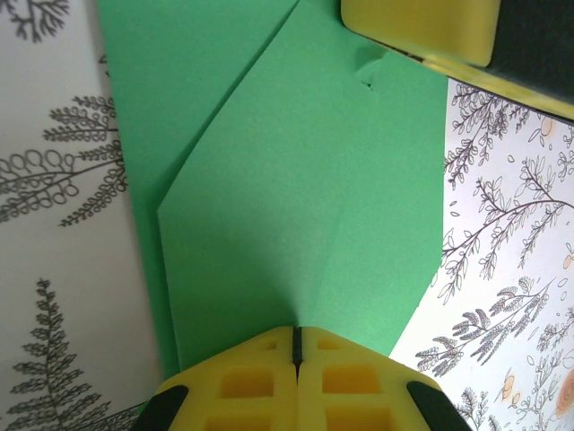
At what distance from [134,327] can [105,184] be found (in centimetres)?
3.0

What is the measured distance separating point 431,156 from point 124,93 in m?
0.09

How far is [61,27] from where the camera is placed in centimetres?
5.6

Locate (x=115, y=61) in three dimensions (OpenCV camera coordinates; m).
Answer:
(-0.030, -0.027, 0.060)

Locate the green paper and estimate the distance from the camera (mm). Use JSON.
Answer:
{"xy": [296, 197], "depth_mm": 86}

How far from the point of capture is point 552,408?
0.761ft

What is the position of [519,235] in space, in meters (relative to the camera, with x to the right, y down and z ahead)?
(0.102, 0.009, 0.154)

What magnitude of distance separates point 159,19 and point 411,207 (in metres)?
0.09

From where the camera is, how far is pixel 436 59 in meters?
0.07

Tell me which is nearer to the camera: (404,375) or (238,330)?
(404,375)

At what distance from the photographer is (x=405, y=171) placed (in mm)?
105

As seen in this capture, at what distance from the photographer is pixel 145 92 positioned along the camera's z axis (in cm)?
6.4

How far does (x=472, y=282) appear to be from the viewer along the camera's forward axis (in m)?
0.14

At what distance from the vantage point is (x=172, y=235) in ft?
0.24

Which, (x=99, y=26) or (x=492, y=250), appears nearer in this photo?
(x=99, y=26)

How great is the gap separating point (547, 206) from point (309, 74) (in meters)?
0.14

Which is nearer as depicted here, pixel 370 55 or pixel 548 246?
pixel 370 55

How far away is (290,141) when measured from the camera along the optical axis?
0.269 ft
